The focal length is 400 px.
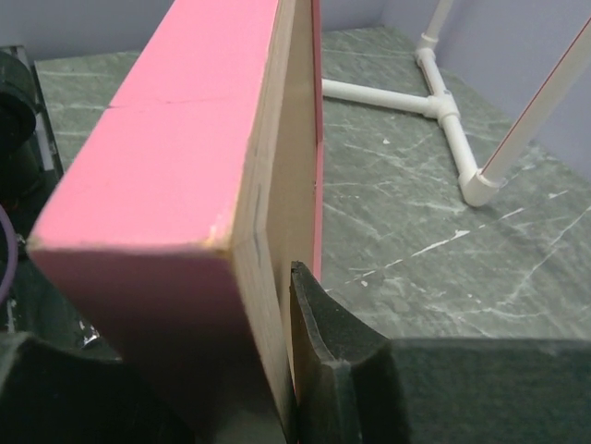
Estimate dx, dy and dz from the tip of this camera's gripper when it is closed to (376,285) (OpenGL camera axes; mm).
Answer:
(100, -49, -285)

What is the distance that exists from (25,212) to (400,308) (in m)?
0.399

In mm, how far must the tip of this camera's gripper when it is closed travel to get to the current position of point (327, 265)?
293

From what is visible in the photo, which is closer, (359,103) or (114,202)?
(114,202)

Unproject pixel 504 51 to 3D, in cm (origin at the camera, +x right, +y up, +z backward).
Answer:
(35.5, 29.0, -69.6)

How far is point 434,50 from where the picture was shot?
0.814m

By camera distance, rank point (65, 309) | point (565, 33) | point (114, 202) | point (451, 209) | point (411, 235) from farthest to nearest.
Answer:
1. point (565, 33)
2. point (451, 209)
3. point (411, 235)
4. point (65, 309)
5. point (114, 202)

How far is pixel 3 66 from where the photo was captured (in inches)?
13.15

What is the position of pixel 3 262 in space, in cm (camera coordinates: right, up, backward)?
(-27.6, -3.8, -36.0)

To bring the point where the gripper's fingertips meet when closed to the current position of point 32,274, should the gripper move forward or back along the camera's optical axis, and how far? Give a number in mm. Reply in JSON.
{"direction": "forward", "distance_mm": 216}

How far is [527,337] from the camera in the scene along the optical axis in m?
0.436

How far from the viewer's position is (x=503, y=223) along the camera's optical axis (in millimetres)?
542

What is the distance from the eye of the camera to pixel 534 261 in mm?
510

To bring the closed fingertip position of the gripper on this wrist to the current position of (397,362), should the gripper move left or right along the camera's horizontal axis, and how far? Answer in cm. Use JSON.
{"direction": "right", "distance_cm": 2.2}

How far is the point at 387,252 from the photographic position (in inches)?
18.38

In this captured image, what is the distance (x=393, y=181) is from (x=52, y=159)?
1.417ft

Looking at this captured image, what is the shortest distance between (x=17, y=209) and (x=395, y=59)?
2.245 ft

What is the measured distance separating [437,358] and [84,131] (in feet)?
1.824

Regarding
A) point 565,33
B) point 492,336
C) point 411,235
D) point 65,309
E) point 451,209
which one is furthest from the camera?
point 565,33

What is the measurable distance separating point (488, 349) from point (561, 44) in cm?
75.3

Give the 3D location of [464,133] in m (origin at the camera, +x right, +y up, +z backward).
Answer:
(0.252, 0.132, -0.614)

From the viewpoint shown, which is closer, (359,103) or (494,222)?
(494,222)

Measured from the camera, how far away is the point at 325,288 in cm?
41.8

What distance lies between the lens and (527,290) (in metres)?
0.476

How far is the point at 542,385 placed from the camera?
0.105 feet

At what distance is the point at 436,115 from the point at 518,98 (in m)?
0.159

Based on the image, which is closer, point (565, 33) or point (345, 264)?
point (345, 264)
